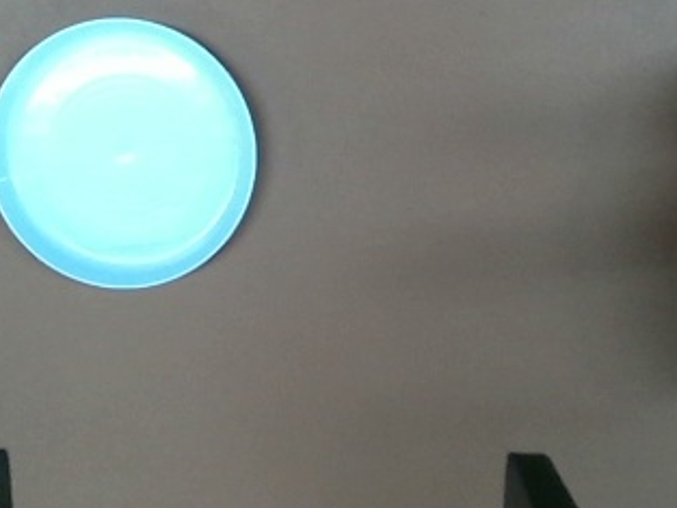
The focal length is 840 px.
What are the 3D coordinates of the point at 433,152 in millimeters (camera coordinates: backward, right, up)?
(-587, 66, 72)

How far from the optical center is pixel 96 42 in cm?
55.7

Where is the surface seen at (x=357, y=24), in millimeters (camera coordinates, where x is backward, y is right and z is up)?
(-568, 13, 158)

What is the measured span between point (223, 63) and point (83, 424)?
0.283 metres

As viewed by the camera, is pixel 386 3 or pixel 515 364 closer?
pixel 386 3

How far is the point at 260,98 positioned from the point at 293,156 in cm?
4.7

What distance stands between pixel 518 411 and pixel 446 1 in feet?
0.983

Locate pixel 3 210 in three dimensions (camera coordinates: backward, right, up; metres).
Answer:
(-0.567, -0.231, 0.030)

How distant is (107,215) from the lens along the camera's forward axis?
0.585 meters

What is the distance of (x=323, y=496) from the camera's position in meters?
0.636

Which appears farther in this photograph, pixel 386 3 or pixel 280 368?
pixel 280 368

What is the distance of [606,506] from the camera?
25.34 inches

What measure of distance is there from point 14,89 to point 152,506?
0.320 metres

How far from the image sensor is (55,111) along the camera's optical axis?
0.568m

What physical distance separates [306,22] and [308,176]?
0.106 meters

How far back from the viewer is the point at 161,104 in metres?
0.570

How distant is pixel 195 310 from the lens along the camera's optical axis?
60.5cm

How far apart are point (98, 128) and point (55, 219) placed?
0.235ft

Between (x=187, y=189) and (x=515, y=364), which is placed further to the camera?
(x=515, y=364)

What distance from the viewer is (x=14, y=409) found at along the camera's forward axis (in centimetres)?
61.7

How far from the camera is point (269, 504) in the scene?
0.636 metres
